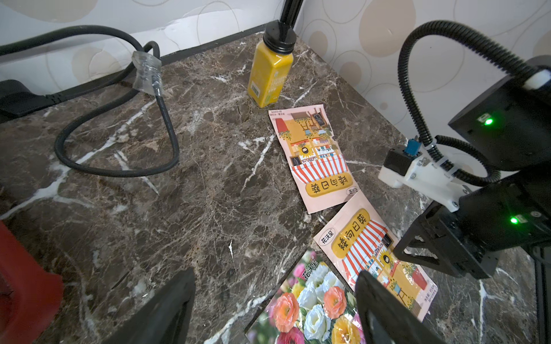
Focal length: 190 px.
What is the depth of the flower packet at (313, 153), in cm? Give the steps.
Real size ≈ 17.3 cm
Endpoints: (294, 108), (335, 205)
Size in pixels = sqrt((335 - 294)^2 + (205 - 108)^2) = 105 px
Depth = focal length * real size / size in pixels = 190 * 17.3 / 105 = 31.3 cm
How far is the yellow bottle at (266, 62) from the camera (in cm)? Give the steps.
Real size ≈ 5.3 cm
Endpoints: (253, 60), (290, 68)
Size in pixels = sqrt((290 - 253)^2 + (68 - 60)^2) = 38 px
Depth = focal length * real size / size in pixels = 190 * 5.3 / 38 = 26.5 cm
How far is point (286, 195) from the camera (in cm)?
27.6
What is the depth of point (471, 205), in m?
0.200
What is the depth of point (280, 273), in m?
0.232
